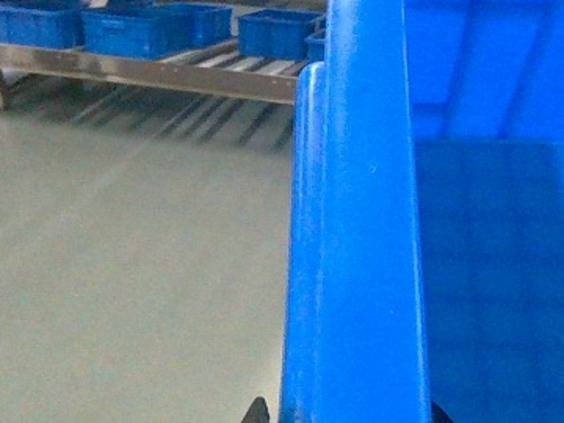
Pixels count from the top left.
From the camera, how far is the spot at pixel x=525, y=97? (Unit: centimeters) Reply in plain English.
The spot at pixel x=525, y=97 lies at roughly 27.9 centimeters from the camera.
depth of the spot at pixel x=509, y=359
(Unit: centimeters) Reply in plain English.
From where the picture was taken, the spot at pixel x=509, y=359 is about 25.8 centimeters away.
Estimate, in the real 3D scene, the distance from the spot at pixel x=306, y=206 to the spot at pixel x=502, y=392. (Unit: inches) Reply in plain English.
In the real scene, the spot at pixel x=306, y=206 and the spot at pixel x=502, y=392 are separated by 7.2 inches, point to point.
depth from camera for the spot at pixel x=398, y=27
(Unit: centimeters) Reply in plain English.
The depth of the spot at pixel x=398, y=27 is 12.2 centimeters.
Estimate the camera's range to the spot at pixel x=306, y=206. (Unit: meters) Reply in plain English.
The z-distance from the camera to the spot at pixel x=306, y=206 is 0.108 meters.
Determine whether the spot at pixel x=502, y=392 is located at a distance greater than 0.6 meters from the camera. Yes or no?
no
